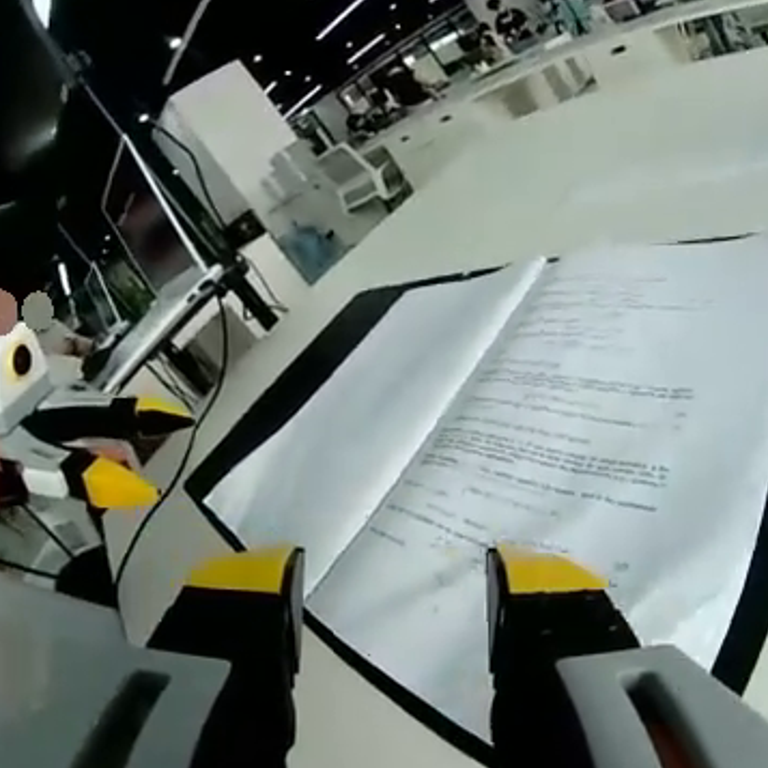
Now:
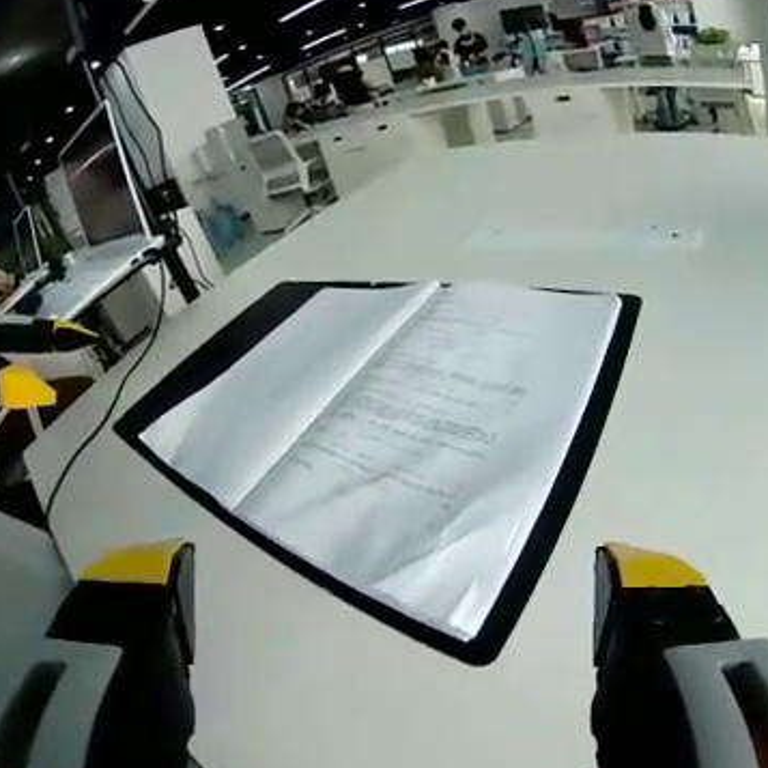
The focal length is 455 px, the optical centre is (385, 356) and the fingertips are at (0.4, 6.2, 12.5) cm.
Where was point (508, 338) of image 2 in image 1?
[650, 317]
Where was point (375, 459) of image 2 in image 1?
[491, 527]
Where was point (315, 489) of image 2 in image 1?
[409, 577]
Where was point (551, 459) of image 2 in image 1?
[752, 500]
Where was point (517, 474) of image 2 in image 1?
[710, 536]
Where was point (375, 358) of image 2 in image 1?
[478, 371]
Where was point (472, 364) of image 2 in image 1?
[609, 362]
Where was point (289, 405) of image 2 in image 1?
[374, 447]
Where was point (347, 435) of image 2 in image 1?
[449, 493]
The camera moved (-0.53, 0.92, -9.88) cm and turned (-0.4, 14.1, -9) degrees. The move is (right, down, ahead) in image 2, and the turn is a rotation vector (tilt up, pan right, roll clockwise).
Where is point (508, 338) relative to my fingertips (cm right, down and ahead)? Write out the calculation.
Same point in image 1: (650, 317)
Lens distortion: too large to triangulate
Depth by eye ≈ 35.2 cm
Right of the camera ≈ 9.8 cm
Down from the camera ≈ -1.4 cm
From the fingertips = (right, down, depth) - fingertips = (9.8, -1.4, 35.2) - (0.4, 6.2, 12.5) = (9.4, -7.6, 22.7) cm
Between the fingers? no
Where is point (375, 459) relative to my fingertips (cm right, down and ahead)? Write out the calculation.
Same point in image 1: (491, 527)
Lens distortion: too large to triangulate
Depth by eye ≈ 28.9 cm
Right of the camera = (x - centre x) · depth / focal length = (375 - 385) · 28.9 / 455 = -0.6 cm
Down from the camera = (y - centre y) · depth / focal length = (459 - 356) · 28.9 / 455 = 6.5 cm
From the fingertips = (right, down, depth) - fingertips = (-0.6, 6.5, 28.9) - (0.4, 6.2, 12.5) = (-1.0, 0.3, 16.4) cm
Between the fingers? no
